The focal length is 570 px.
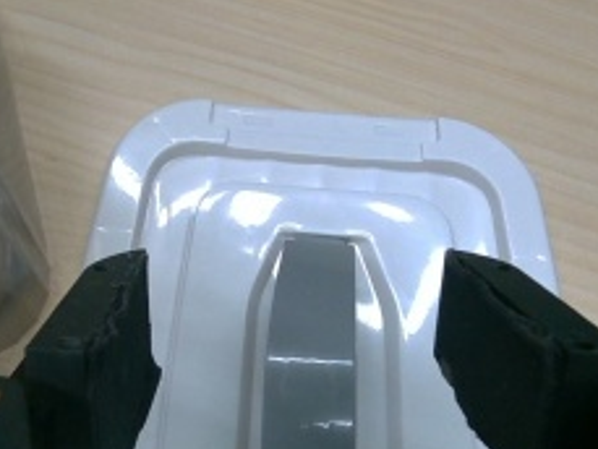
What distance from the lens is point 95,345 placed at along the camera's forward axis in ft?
0.224

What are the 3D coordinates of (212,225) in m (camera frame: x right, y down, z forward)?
(-0.033, 0.001, 0.214)

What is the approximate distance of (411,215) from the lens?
0.225m

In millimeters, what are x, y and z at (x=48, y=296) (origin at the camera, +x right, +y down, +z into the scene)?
(-91, 26, 197)

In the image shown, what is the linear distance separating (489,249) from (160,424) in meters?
0.137

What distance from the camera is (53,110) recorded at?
9.29 inches

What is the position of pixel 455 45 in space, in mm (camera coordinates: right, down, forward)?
(72, -83, 277)

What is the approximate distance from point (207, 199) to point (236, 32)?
93 mm

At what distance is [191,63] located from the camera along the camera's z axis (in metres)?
0.256

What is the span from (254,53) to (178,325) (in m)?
0.134

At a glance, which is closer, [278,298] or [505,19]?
[278,298]

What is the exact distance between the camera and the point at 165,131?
22.4 cm

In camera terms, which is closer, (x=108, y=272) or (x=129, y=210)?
(x=108, y=272)

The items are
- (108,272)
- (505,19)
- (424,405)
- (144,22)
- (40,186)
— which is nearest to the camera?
(108,272)

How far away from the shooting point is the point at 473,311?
91 millimetres

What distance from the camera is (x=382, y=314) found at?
20.7 centimetres

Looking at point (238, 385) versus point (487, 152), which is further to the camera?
point (487, 152)

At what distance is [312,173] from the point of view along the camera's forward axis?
0.230m

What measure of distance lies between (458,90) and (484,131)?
1.29 inches

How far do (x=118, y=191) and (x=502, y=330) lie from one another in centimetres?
16.3

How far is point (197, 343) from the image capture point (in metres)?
0.192

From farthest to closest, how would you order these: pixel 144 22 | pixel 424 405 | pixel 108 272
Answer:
pixel 144 22, pixel 424 405, pixel 108 272

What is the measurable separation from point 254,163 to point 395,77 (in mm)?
82
